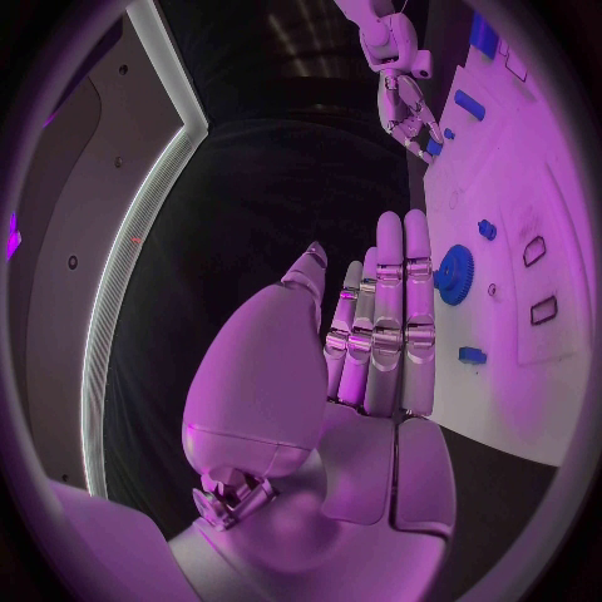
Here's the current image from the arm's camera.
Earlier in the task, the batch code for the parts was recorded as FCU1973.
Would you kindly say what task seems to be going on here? A robot with humanoid hands seems to be handling or sorting small parts on a white surface.
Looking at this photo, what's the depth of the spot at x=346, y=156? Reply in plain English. Maybe 73.8 cm.
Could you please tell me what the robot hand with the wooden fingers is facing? The robot hand's fingers are not wooden; they look smooth and pale with shiny metallic joints.
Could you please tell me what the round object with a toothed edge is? It is a blue gear.
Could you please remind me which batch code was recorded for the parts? The recorded batch code was FCU1973.
